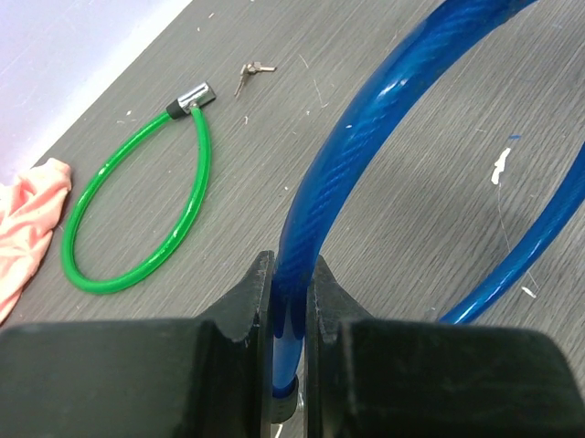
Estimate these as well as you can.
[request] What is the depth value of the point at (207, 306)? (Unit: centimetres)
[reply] About 29 centimetres
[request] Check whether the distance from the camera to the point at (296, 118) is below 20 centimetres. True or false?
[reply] False
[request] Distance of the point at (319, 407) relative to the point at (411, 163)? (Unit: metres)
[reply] About 0.24 metres
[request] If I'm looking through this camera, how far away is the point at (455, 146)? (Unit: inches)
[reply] About 11 inches
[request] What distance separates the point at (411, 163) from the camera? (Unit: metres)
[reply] About 0.28 metres
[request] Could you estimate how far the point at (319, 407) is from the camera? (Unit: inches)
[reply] About 3 inches
